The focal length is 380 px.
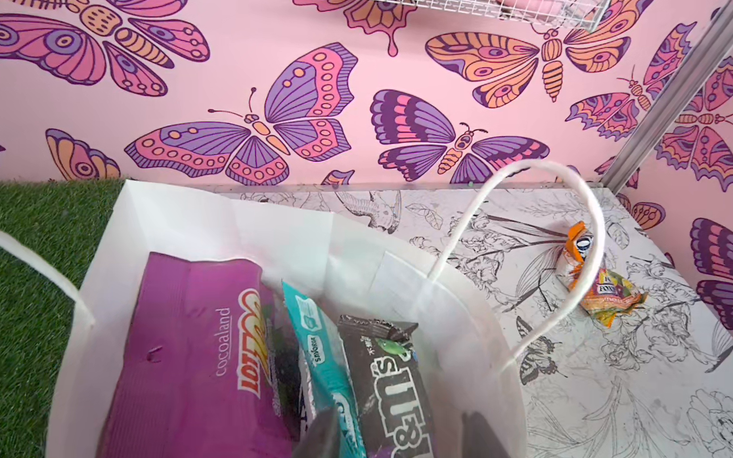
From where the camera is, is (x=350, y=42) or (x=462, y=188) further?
(x=462, y=188)

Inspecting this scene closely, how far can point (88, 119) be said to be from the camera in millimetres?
514

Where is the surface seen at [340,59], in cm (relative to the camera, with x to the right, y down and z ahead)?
(-3.3, -21.4, 51.0)

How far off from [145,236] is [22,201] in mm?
399

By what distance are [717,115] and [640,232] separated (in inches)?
9.06

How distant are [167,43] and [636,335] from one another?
727mm

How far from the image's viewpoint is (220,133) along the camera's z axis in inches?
21.87

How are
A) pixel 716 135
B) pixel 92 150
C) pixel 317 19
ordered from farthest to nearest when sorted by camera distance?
pixel 716 135, pixel 92 150, pixel 317 19

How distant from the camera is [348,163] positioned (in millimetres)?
629

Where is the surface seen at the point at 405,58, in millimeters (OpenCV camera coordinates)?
(56, -225, 524)

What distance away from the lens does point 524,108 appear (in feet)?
2.030

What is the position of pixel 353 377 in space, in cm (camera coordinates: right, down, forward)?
(-0.6, 7.8, 21.8)

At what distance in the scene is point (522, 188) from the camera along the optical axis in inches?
28.34

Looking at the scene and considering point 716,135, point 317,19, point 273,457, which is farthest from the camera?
point 716,135

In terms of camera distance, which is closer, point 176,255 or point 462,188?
point 176,255

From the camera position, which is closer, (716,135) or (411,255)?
(411,255)

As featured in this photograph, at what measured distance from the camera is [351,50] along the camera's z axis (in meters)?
0.503

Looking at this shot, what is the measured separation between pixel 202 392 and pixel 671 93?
860 mm

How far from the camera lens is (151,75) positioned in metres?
0.487

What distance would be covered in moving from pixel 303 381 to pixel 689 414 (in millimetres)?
533

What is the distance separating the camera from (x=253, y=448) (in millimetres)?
181

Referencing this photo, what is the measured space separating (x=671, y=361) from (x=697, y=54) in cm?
50.1

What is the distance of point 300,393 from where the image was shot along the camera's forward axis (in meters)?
0.231
